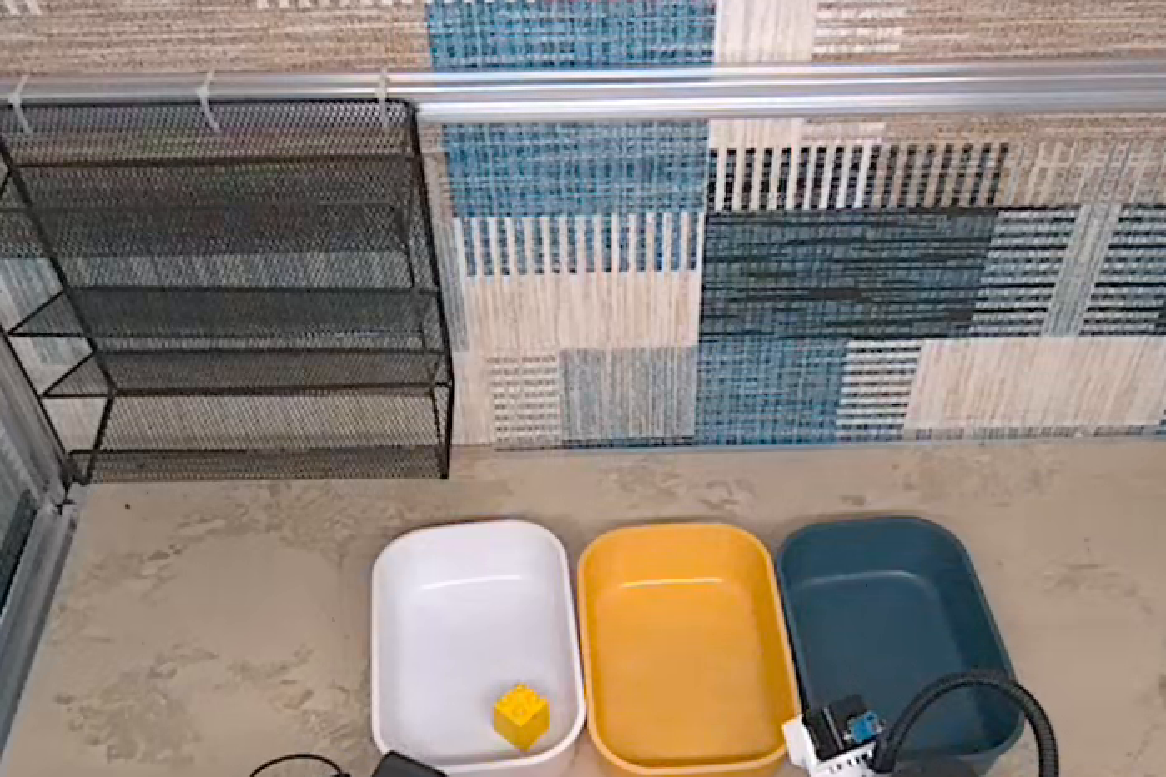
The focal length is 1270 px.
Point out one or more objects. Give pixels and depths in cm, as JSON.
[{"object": "black wire mesh shelf", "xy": [189, 289], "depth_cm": 112.2}]
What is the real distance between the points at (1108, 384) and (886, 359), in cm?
22.2
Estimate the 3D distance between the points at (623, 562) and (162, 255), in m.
0.481
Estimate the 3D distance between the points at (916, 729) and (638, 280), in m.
0.555
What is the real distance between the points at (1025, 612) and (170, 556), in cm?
77.4
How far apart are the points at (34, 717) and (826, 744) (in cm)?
67.7
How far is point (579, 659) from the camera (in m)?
1.003
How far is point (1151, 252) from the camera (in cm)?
111.3
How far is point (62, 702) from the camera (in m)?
1.068
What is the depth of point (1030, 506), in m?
1.199
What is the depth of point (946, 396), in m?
1.232
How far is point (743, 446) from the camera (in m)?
1.269
